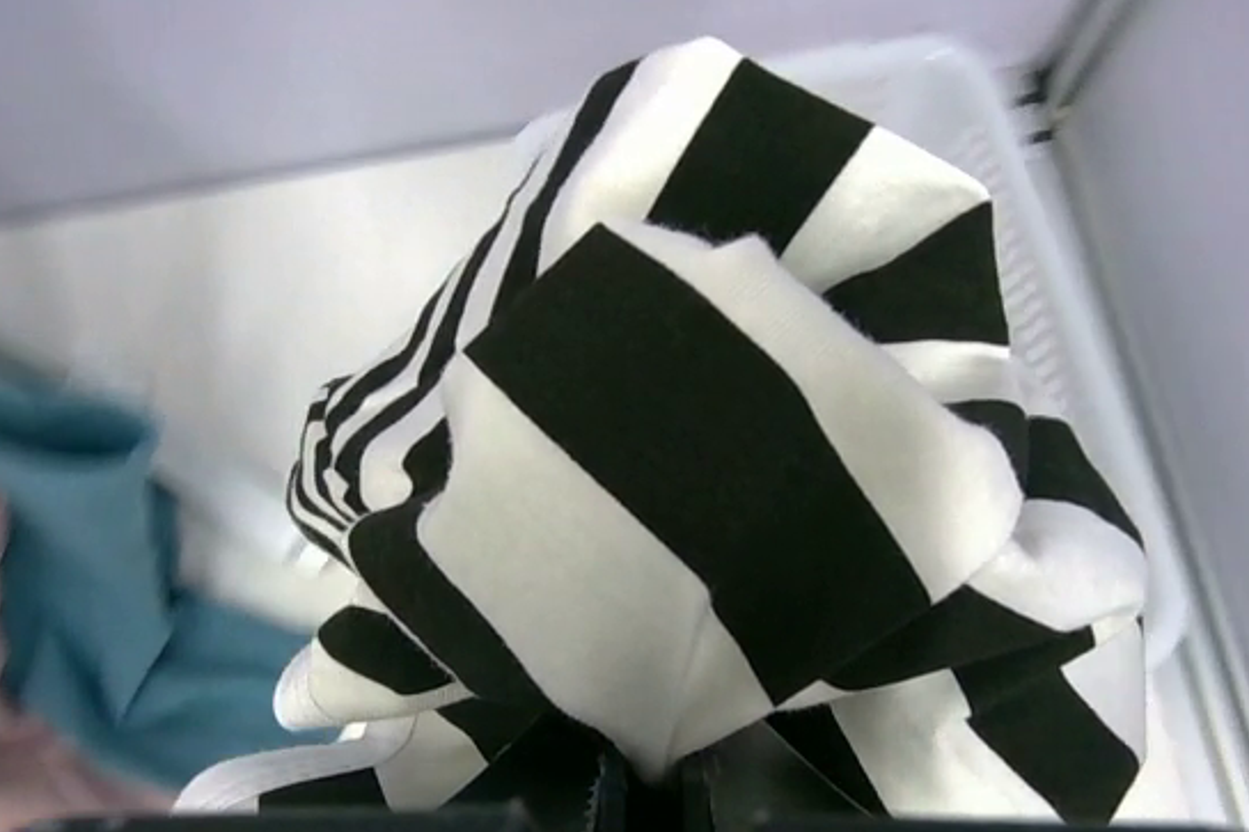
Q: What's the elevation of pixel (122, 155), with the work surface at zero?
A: 3.7 cm.
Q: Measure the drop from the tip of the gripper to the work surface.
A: 37.3 cm.
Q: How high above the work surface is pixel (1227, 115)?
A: 10.5 cm.
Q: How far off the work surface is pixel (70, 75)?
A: 10.1 cm.
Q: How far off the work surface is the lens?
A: 52.3 cm.
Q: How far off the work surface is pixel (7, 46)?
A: 12.4 cm.
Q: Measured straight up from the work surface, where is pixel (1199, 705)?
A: 0.0 cm.
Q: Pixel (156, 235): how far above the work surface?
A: 0.0 cm.
